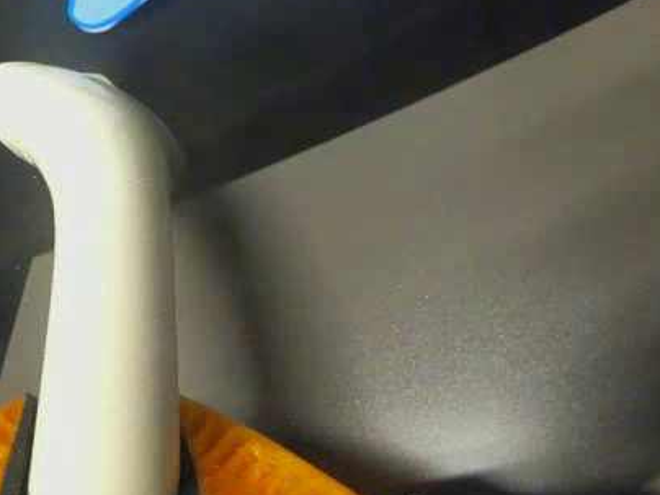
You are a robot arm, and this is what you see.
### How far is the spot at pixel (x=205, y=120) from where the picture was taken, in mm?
About 540 mm from the camera.

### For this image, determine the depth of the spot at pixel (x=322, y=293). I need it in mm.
Roughly 187 mm.

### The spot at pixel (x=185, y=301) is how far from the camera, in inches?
I'd estimate 8.6 in.

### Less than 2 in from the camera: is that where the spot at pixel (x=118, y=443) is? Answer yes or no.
no

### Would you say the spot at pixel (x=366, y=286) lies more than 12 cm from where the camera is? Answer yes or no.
yes

